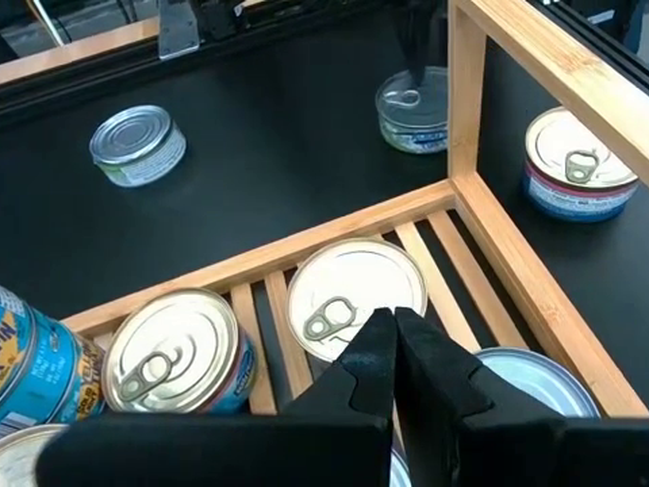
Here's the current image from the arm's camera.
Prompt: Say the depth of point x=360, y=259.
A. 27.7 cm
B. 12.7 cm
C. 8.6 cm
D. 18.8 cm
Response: A. 27.7 cm

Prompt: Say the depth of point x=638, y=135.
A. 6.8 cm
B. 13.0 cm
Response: B. 13.0 cm

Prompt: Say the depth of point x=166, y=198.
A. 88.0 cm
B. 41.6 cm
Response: B. 41.6 cm

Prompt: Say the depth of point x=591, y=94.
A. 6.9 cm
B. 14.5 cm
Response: B. 14.5 cm

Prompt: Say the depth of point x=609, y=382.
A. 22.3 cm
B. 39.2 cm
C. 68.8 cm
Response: A. 22.3 cm

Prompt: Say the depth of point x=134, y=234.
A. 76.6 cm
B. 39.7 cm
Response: B. 39.7 cm

